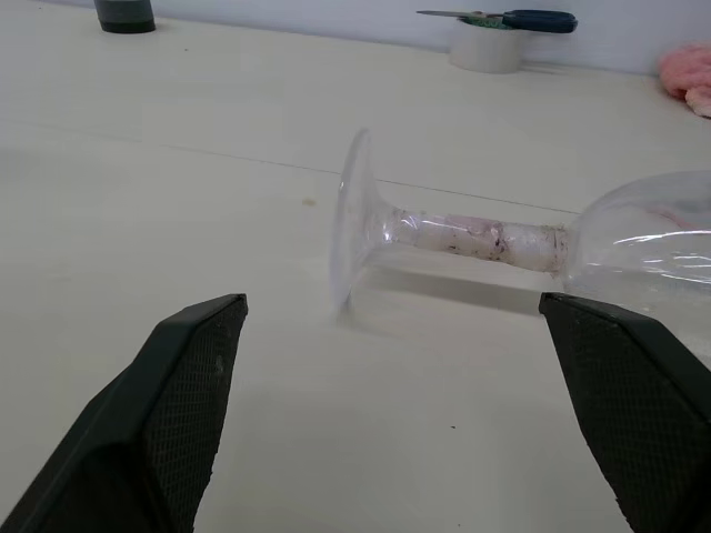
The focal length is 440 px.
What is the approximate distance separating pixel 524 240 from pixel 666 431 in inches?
4.74

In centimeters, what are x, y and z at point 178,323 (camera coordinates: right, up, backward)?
(-3.0, -1.0, -7.7)

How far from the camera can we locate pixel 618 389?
74 millimetres

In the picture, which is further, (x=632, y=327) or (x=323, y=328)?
(x=323, y=328)

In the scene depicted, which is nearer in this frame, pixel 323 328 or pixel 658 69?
pixel 323 328

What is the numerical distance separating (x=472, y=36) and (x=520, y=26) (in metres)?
0.062

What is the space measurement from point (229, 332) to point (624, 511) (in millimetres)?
78

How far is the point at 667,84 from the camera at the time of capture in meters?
0.496

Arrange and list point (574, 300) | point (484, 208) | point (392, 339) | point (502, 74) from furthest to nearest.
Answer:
1. point (502, 74)
2. point (484, 208)
3. point (392, 339)
4. point (574, 300)

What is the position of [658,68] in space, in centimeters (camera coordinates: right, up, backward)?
(40.7, 26.6, -57.0)

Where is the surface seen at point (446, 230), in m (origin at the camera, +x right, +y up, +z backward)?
(0.040, 0.016, -0.186)

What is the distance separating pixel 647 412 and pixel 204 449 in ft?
0.235

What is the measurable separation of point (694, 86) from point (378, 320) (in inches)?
20.15

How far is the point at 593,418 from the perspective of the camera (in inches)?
3.19

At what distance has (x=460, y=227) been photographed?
0.603 feet

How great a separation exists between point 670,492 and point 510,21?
23.16 inches

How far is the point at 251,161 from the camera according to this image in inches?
11.72

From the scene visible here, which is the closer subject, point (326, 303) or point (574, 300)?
point (574, 300)

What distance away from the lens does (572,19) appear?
532 millimetres

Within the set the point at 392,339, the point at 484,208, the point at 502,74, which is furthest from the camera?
the point at 502,74

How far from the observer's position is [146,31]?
58.1 cm

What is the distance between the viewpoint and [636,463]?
0.069 meters

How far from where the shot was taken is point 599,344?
80mm
